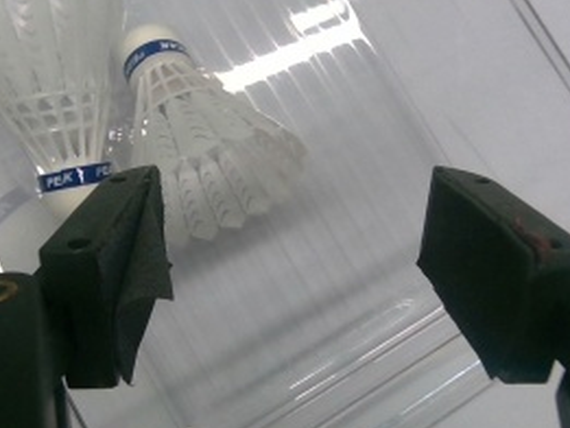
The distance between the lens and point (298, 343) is 19 centimeters.
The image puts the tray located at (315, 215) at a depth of 20 centimeters.
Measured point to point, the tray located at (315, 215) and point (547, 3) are 15 centimeters apart.
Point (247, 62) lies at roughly 20 centimeters from the camera.
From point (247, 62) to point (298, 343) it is 12 centimeters.
